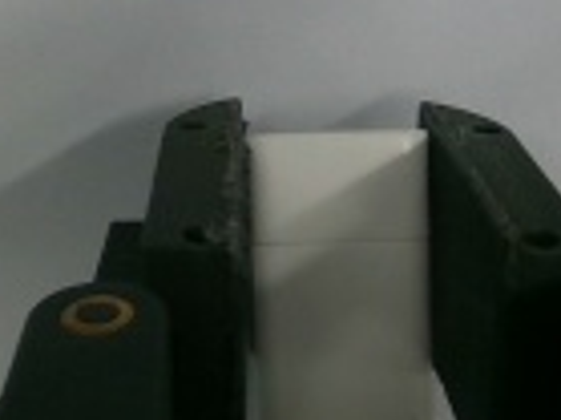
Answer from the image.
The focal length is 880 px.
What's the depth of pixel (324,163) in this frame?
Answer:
About 9.1 cm.
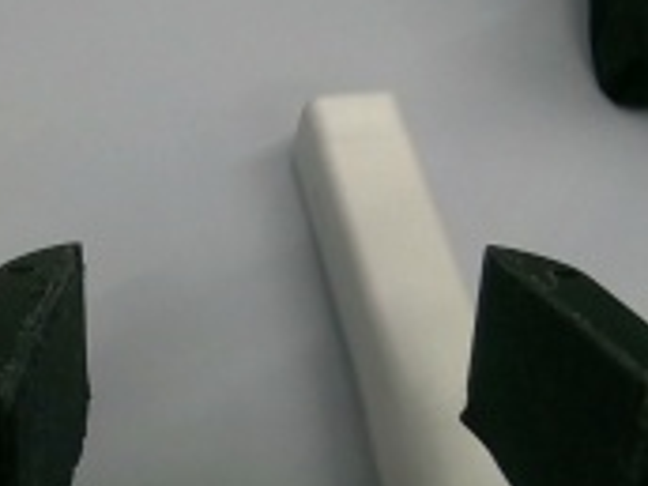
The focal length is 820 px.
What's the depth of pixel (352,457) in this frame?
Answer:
About 15.4 cm.
